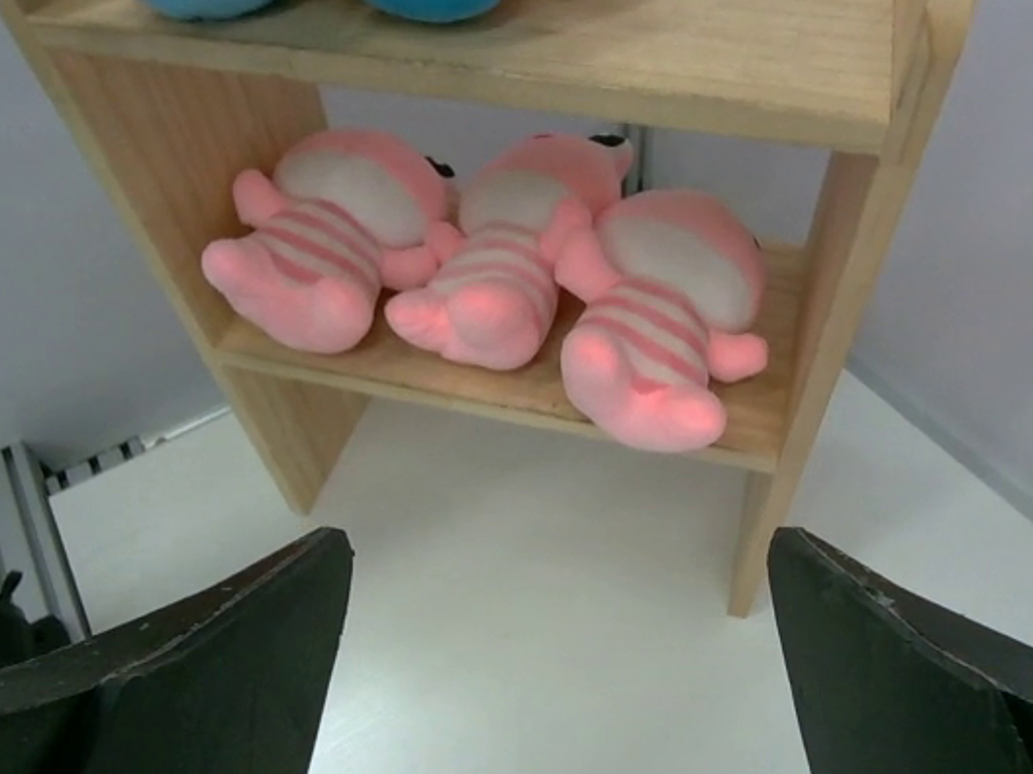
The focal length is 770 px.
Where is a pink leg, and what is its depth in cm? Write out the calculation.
Position in the image: (324, 314)
Endpoints: (204, 267), (367, 329)
Apparent size = √((367 - 204)² + (329 - 267)²) = 174 px
True size ≈ 9.7 cm
Depth = focal length · true size / apparent size = 770 · 9.7 / 174 = 42.9 cm
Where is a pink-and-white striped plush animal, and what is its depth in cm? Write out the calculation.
Position in the image: (349, 216)
Endpoints: (238, 313), (416, 153)
Apparent size = √((416 - 238)² + (313 - 153)²) = 239 px
True size ≈ 15.7 cm
Depth = focal length · true size / apparent size = 770 · 15.7 / 239 = 50.6 cm
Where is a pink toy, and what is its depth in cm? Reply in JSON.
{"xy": [485, 312], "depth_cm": 41.8}
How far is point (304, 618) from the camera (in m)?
0.122
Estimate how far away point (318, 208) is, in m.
0.479
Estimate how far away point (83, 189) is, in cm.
60.4
